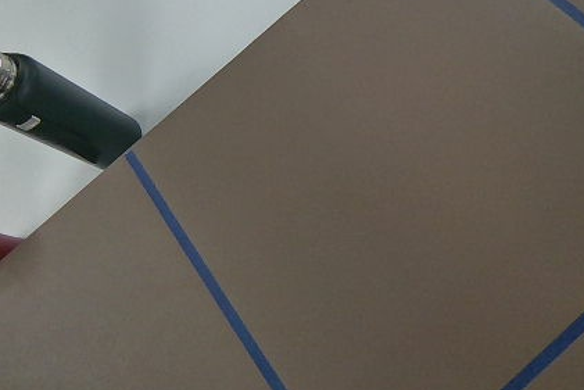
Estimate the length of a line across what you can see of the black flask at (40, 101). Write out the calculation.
Physical size ≈ 6.5 cm
Edge pixels: (25, 133), (55, 73)
Size in pixels = √((55 - 25)² + (133 - 73)²) = 67 px
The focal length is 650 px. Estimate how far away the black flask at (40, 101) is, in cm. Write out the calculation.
Distance from the camera = focal length × physical size / size in pixels = 650 × 6.5 / 67 = 63.1 cm
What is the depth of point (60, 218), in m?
0.642
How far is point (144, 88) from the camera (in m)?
0.808
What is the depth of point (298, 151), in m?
0.601
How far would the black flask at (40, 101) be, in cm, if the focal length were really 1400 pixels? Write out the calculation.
Distance from the camera = focal length × physical size / size in pixels = 1400 × 6.5 / 67 = 135.8 cm
